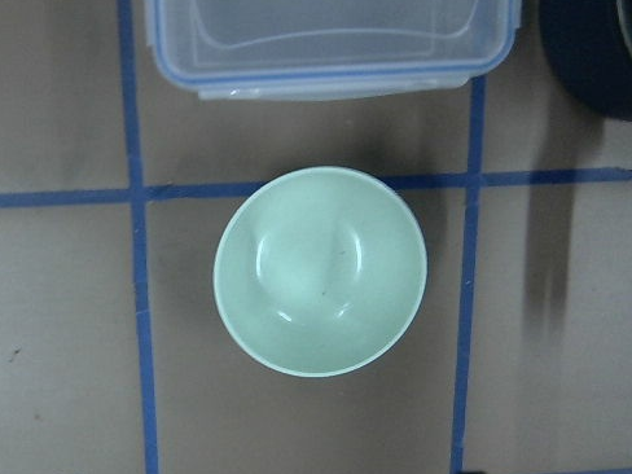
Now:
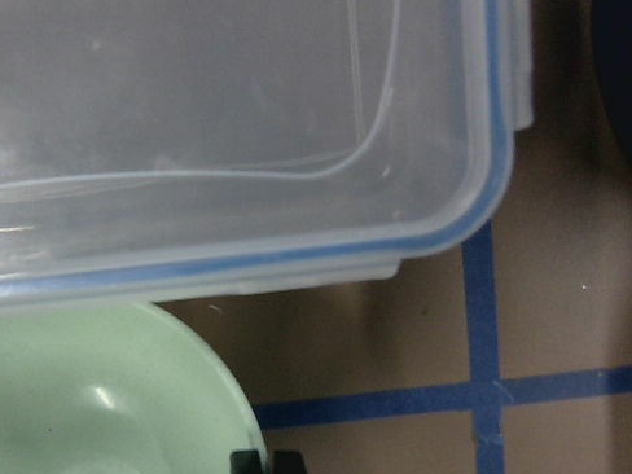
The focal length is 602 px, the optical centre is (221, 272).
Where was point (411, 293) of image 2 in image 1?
[444, 125]
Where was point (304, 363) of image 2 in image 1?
[389, 157]
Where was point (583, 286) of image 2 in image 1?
[522, 129]
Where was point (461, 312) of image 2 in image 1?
[466, 137]
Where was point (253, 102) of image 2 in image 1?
[383, 21]
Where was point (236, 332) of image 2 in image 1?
[358, 137]
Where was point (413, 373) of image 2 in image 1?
[440, 166]
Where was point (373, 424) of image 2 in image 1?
[418, 192]
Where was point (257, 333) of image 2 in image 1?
[368, 139]
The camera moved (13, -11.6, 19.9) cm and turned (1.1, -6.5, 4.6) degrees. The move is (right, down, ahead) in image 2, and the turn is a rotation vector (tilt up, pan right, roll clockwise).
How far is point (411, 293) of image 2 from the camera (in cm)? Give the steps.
Match in image 1: (444, 125)
Lens distortion: small
Corrected for the turn = (444, 125) rotated by (-1.1, 6.5, -4.6) degrees = (511, 109)
Shift in y = 109 - 293 = -184 px
Pixels from centre = 109 - 272 = -163 px
Depth = (focal length · move down - pixels from centre · move ahead) / shift = (602 · (-11.6) - (-163) · 19.9) / (-184) = (-6983.2 - (-3243.7)) / (-184) = -3739.5 / (-184) = 20.3 cm
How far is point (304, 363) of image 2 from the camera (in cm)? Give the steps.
Match in image 1: (389, 157)
Lens distortion: small
Corrected for the turn = (389, 157) rotated by (-1.1, 6.5, -4.6) degrees = (455, 148)
Shift in y = 148 - 363 = -215 px
Pixels from centre = 148 - 272 = -124 px
Depth = (focal length · move down - pixels from centre · move ahead) / shift = (602 · (-11.6) - (-124) · 19.9) / (-215) = (-6983.2 - (-2467.6)) / (-215) = -4515.6 / (-215) = 21.0 cm
